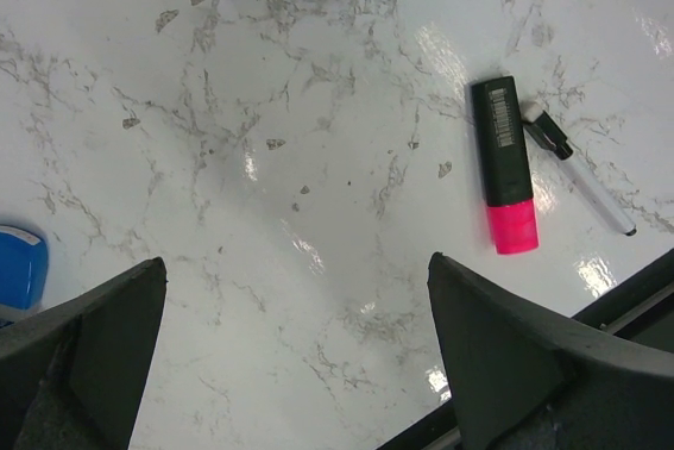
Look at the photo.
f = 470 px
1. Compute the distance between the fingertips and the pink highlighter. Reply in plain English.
From the fingertips, the distance to the pink highlighter comes to 0.176 metres.
